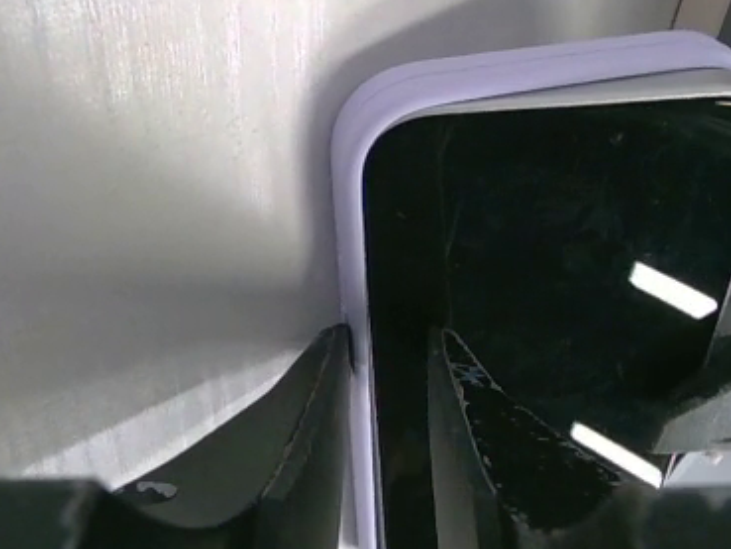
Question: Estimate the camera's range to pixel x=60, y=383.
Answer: Somewhere near 4.4 inches.

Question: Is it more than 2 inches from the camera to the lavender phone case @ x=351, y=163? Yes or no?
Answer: yes

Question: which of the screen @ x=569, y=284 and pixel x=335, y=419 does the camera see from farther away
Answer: the screen @ x=569, y=284

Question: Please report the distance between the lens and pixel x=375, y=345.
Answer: Roughly 5.7 inches from the viewpoint.

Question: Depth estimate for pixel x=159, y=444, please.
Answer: It's 5.2 inches away.

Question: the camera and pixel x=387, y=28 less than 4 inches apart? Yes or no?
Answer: no

